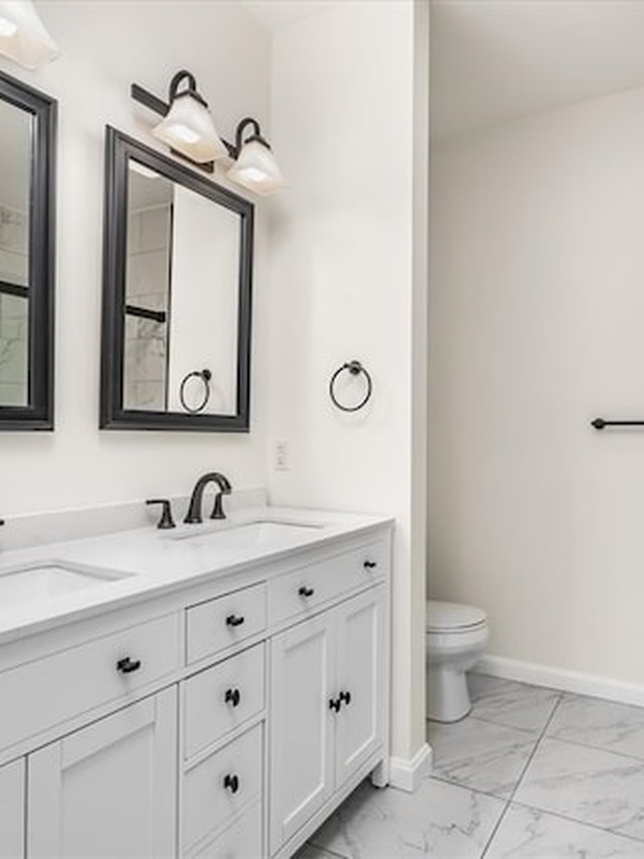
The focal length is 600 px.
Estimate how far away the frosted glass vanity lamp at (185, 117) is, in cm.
170.2
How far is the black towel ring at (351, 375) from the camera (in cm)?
197.1
